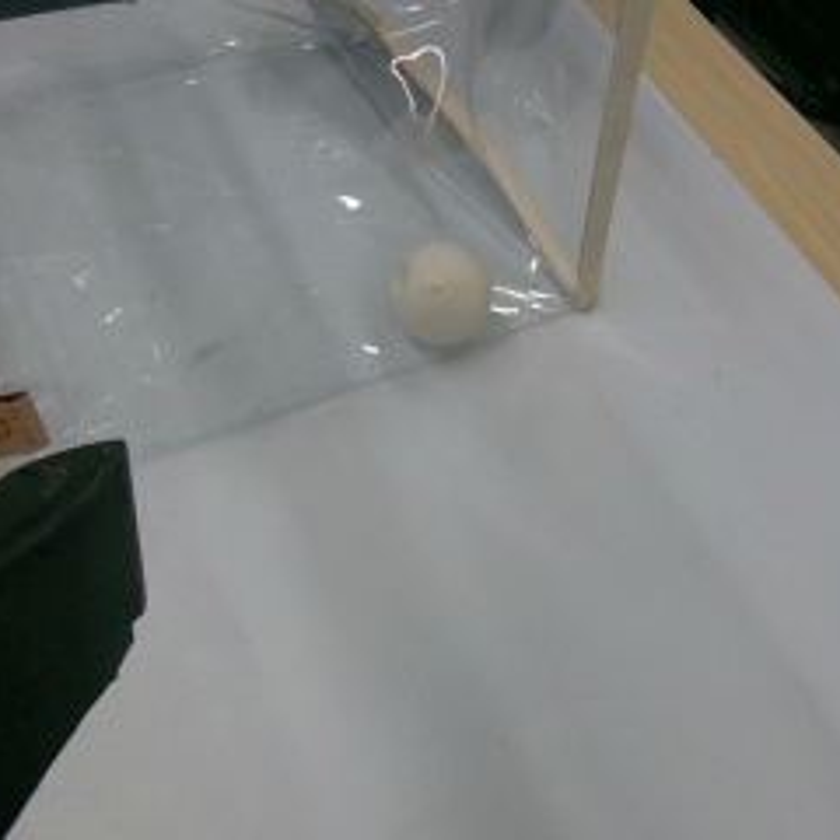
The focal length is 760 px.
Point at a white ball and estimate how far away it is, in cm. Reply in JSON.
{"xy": [442, 278], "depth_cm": 28.3}
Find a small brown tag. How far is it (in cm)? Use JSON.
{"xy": [5, 418], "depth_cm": 22.4}
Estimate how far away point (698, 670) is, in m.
0.258
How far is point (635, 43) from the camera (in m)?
0.244
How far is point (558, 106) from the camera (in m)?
0.285
